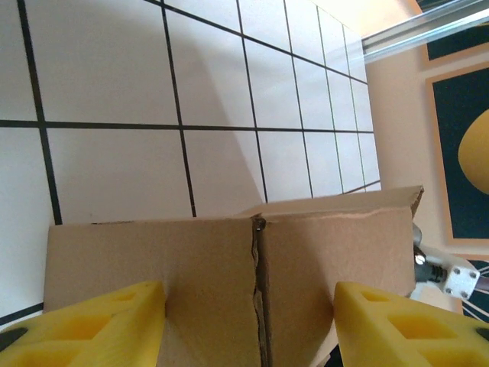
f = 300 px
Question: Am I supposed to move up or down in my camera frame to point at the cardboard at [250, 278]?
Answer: Up

